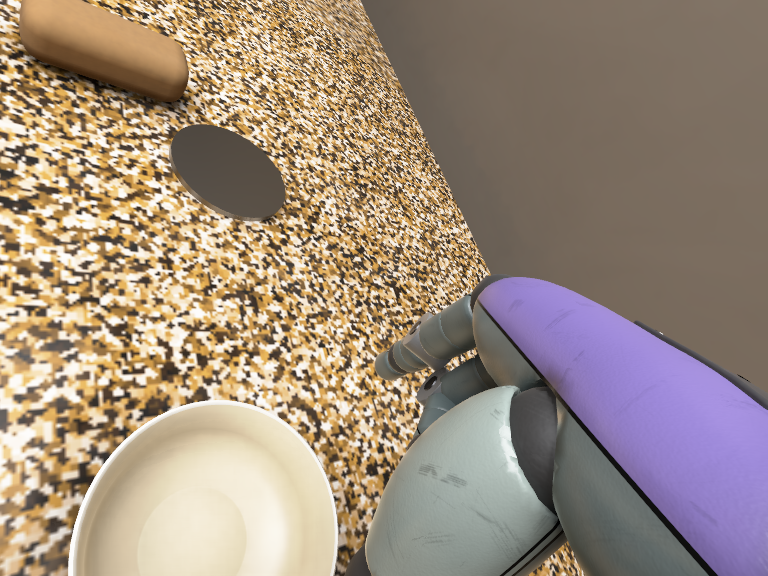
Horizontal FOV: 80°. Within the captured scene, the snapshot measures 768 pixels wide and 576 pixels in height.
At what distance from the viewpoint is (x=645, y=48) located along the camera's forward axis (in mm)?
574

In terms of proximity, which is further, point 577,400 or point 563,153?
point 563,153

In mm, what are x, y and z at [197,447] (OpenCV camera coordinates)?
(-100, 85, 247)

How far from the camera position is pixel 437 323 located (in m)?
0.152

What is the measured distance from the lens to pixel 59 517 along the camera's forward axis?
208 mm

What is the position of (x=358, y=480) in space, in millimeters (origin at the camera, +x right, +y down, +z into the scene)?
(-18, 132, 317)

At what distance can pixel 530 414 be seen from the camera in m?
0.079

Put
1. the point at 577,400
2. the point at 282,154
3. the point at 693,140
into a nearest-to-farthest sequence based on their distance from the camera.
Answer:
the point at 577,400, the point at 282,154, the point at 693,140

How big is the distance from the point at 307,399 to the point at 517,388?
0.256 meters

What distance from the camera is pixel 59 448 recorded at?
22.1 cm

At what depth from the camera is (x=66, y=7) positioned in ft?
1.045

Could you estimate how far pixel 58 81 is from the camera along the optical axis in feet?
1.088

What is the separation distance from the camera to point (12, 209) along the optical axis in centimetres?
26.5

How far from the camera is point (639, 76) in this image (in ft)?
1.893

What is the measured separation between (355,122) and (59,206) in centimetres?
38.1

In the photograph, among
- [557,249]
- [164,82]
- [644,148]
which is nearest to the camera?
[164,82]

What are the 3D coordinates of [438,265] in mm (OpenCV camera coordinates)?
(63, -26, 534)

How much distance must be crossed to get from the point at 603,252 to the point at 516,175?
179 mm

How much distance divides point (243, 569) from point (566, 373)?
9.05 inches

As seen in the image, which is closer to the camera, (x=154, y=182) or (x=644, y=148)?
(x=154, y=182)

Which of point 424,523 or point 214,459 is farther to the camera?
point 214,459

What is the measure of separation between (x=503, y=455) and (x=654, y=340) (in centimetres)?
3.4

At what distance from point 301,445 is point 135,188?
0.216 metres
